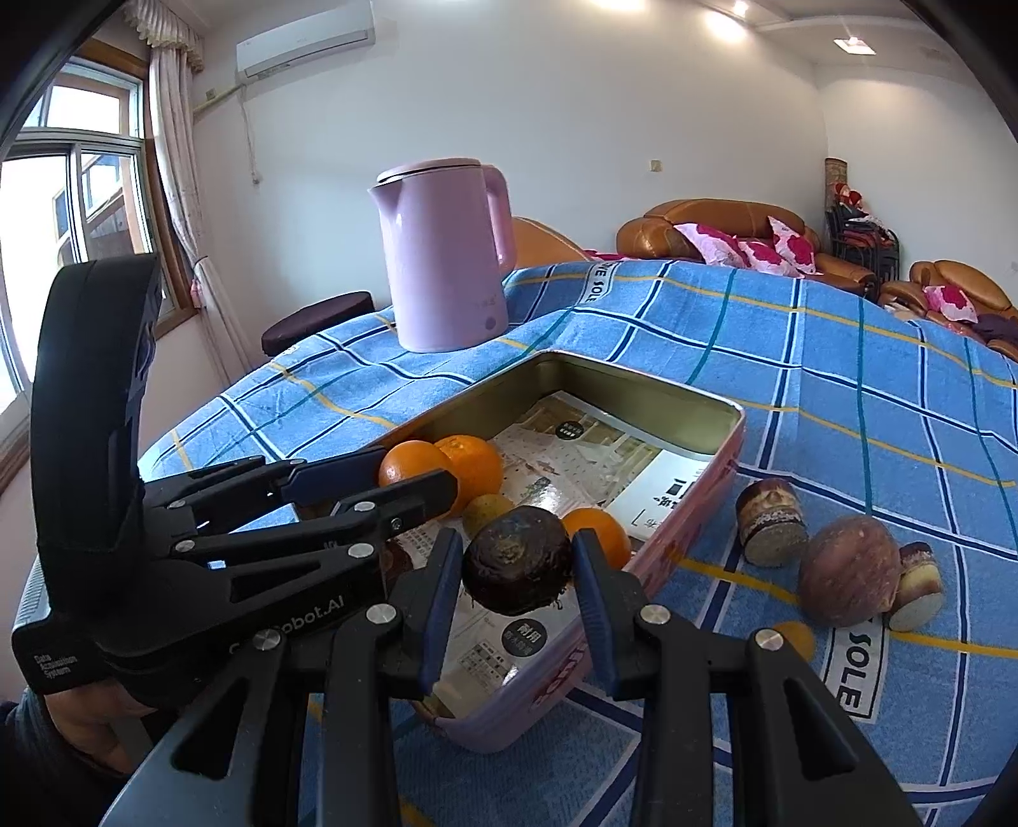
Were the two exactly the same model, which would appear tinier in this gripper's view, the lilac kettle at (x=446, y=219) or the dark brown round fruit at (x=517, y=563)? Answer in JSON.
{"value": "the lilac kettle"}
Starting at the camera, which would the arm touch after the longer straight move, the dark brown round fruit at (x=517, y=563) or the yellow fruit at (x=485, y=506)? Answer in JSON.
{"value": "the yellow fruit"}
